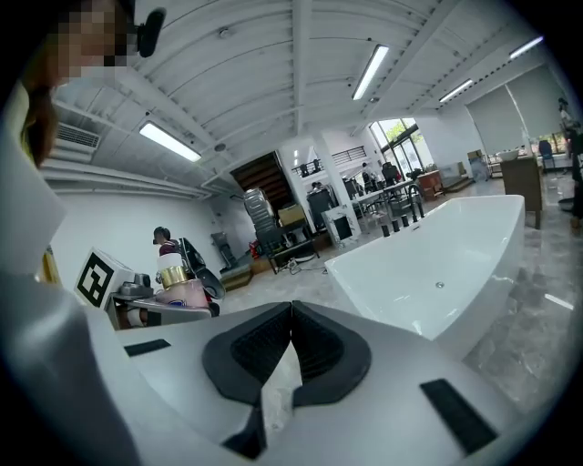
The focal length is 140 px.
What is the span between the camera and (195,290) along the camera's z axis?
0.489 ft

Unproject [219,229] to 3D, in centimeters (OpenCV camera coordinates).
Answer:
(-233.8, -15.3, 412.5)

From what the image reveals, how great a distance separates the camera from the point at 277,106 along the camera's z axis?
187.8cm

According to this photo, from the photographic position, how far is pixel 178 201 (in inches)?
108.89

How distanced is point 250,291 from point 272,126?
3271 mm

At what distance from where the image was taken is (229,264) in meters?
3.573

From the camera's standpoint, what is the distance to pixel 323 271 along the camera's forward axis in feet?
6.527

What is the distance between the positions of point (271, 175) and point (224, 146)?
1.968 metres

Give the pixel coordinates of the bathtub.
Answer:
[474,263]

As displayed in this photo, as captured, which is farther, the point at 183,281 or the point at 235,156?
the point at 235,156

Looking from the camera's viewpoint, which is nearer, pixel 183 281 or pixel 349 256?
pixel 183 281

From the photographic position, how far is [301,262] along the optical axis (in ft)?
8.971

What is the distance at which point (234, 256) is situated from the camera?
435.0 cm

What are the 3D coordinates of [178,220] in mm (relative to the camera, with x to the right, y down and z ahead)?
(-2612, -316, 2605)

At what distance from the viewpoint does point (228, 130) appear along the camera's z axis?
1.989m

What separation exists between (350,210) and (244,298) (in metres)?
2.556

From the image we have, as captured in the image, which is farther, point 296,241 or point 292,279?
point 296,241

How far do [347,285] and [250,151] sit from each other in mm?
3217
